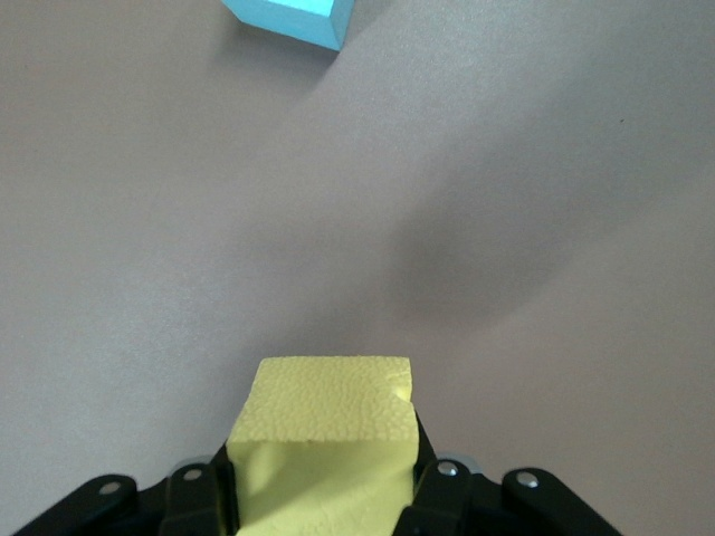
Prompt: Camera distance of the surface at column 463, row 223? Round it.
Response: 10 in

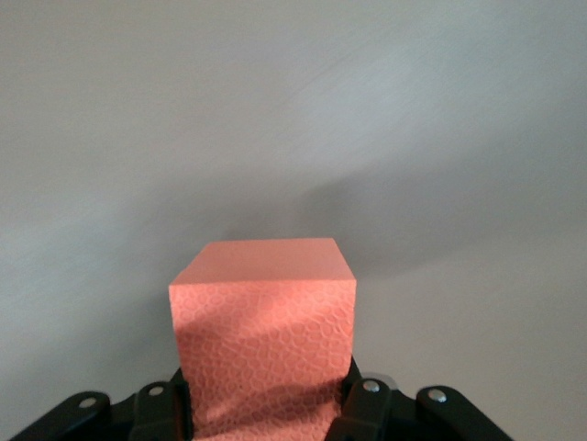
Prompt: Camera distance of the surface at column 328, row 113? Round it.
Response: 9 in

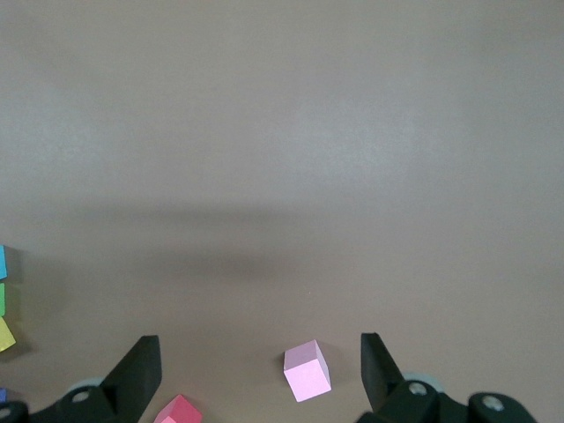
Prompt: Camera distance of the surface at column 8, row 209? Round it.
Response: 23 in

